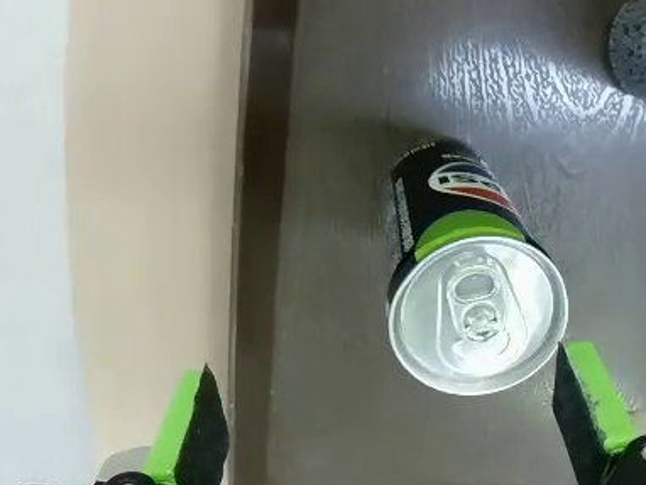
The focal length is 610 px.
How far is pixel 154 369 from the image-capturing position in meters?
0.326

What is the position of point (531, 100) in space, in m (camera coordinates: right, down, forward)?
(0.093, -0.063, 0.256)

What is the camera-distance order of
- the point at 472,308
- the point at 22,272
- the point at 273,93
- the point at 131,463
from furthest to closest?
1. the point at 22,272
2. the point at 273,93
3. the point at 472,308
4. the point at 131,463

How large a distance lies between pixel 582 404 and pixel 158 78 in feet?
0.736

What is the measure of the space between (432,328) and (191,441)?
8.0cm

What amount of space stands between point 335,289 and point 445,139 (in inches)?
3.57

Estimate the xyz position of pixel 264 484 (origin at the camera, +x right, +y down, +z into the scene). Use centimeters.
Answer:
(-3.6, 14.7, 35.1)

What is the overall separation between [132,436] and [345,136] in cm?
22.4

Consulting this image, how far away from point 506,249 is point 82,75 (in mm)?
209

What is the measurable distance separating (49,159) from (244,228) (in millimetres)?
108

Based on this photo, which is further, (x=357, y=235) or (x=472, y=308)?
(x=357, y=235)

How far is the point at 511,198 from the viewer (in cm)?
27.4

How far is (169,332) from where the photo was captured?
12.43 inches

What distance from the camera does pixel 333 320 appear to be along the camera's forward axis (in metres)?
0.305

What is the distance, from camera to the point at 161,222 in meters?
0.291

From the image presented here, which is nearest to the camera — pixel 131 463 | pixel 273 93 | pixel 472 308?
pixel 131 463

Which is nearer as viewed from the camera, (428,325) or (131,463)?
(131,463)

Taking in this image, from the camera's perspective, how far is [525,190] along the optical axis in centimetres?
27.3

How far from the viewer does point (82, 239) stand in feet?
0.973

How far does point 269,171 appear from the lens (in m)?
0.266

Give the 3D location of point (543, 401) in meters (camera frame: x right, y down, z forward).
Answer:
(0.123, 0.091, 0.321)

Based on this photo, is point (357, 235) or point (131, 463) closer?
point (131, 463)

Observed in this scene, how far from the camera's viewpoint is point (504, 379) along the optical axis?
0.174 metres
